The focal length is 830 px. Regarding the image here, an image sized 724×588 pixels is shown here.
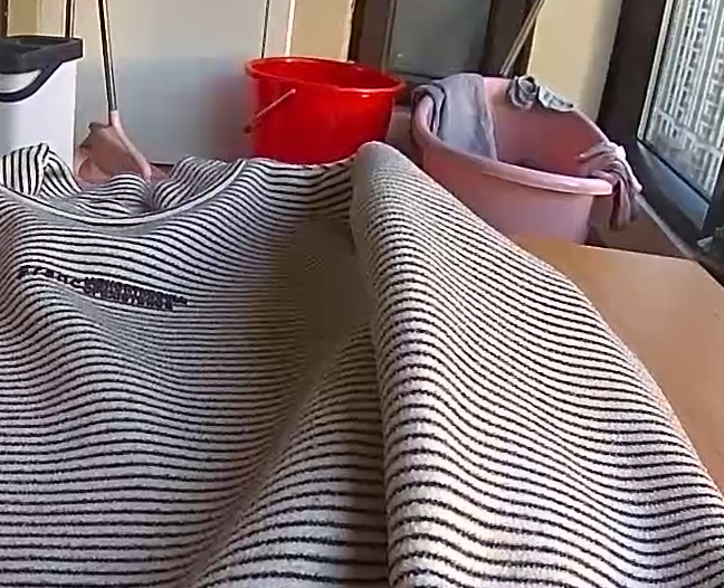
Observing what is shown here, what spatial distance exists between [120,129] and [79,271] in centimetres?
161.8

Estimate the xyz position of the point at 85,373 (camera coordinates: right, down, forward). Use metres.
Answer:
(-0.067, 0.018, 0.194)

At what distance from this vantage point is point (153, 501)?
0.160m

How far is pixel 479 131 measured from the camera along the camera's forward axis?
176.9cm

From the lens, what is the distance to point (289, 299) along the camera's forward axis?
0.238 m

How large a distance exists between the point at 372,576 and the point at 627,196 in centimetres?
150.5

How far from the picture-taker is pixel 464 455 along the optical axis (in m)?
0.138

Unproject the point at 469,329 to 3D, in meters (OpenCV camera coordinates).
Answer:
(0.022, 0.007, 0.172)

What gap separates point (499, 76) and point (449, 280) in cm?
184.1

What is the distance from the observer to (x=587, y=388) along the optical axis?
0.582ft

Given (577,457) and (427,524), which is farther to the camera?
(577,457)

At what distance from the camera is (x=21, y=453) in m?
0.168

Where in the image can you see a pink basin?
(513, 158)

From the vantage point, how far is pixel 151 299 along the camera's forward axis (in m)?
0.236

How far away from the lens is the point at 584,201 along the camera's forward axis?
1491 mm

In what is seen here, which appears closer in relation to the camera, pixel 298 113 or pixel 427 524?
pixel 427 524

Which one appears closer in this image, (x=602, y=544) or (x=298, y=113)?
(x=602, y=544)

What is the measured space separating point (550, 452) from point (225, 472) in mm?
67

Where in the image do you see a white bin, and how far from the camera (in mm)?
(17,100), 1387 mm
